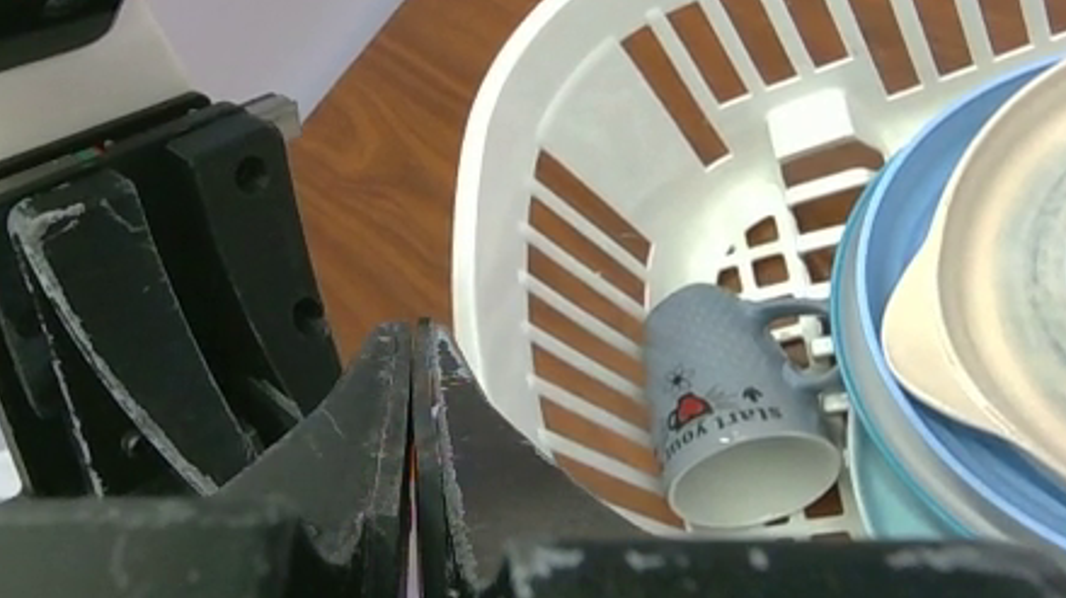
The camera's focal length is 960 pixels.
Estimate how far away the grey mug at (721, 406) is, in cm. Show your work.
Physical span ~ 6.4 cm
Endpoints: (650, 413), (817, 397)
Span in pixels = sqrt((817 - 650)**2 + (413 - 397)**2) = 168 px
Distance = focal length * physical span / span in pixels = 960 * 6.4 / 168 = 36.6 cm
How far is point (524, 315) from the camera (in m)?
0.37
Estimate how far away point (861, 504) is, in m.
0.33
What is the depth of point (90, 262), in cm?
17.5
